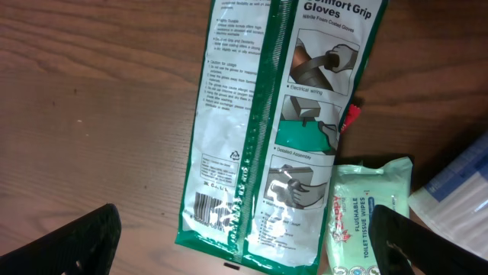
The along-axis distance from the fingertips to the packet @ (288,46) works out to 119 millimeters.
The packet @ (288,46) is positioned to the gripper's right.
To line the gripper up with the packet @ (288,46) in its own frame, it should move 33 millimeters to the right and 56 millimeters up.
